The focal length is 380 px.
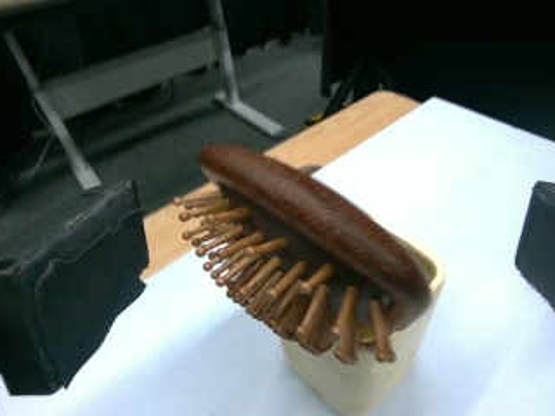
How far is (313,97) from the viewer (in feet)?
6.175

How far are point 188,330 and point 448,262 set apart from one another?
24.2 centimetres

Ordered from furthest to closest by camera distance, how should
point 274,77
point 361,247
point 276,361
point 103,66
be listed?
point 274,77 > point 103,66 > point 276,361 > point 361,247

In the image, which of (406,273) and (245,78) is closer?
(406,273)

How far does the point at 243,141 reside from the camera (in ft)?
5.536

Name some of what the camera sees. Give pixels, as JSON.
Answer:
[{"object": "brown wooden hairbrush", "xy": [311, 252]}]

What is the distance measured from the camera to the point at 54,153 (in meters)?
1.729

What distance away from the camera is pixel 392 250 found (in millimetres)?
92

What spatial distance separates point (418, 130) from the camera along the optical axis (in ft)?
1.638

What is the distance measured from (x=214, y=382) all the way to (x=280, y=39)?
93.98 inches

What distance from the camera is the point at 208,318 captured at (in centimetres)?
32.9

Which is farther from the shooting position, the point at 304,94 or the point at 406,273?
the point at 304,94

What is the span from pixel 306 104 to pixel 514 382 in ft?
5.580

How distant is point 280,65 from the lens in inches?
86.35

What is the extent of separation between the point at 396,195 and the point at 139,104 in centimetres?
187.9

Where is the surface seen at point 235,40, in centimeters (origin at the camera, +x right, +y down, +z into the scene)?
(-24.0, -96.3, 218.5)

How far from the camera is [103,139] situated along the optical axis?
1793mm

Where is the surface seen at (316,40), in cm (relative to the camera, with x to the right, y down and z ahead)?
(25.7, -108.8, 242.9)
